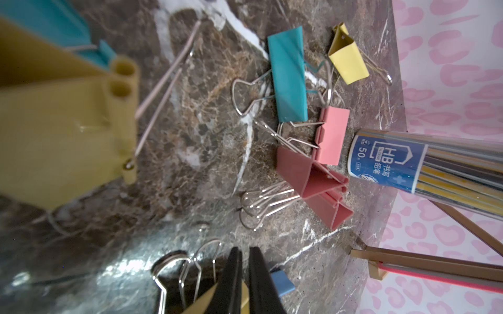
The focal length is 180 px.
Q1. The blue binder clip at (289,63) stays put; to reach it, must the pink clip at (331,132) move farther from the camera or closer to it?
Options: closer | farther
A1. closer

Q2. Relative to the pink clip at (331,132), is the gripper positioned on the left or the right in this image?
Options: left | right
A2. left

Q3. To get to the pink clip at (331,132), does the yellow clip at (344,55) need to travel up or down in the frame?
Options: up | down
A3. down

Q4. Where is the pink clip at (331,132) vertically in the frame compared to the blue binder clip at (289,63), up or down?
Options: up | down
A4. down

